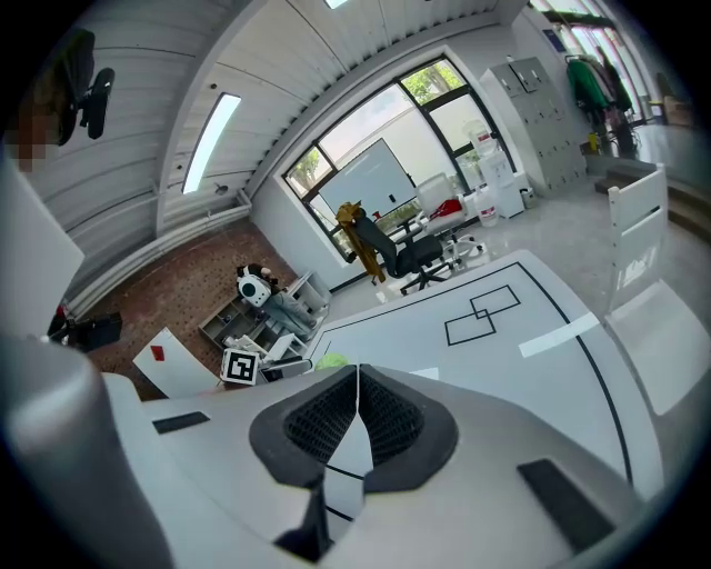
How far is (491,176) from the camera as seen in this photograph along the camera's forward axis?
1526mm

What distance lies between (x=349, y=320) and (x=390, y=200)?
2.001m

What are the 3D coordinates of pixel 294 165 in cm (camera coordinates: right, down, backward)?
(-115.9, -224.6, -262.7)

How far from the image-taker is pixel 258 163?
2322 mm

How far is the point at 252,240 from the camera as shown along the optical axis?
3066mm

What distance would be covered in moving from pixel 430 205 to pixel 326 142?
6.895ft

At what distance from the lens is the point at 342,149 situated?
2352 millimetres

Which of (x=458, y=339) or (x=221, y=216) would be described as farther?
(x=221, y=216)

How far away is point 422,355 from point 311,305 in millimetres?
3266

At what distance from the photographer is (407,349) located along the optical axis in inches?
14.35

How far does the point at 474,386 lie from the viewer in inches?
8.36

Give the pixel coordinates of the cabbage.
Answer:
[330,362]

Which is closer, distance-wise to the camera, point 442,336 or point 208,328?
point 442,336

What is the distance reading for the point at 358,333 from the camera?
53.2 centimetres

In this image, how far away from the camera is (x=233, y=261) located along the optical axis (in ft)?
8.512

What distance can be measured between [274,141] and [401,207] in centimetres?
240.5

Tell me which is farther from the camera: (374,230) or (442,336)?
(374,230)

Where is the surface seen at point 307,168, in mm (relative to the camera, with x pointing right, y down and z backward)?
(-915, -2145, -2640)
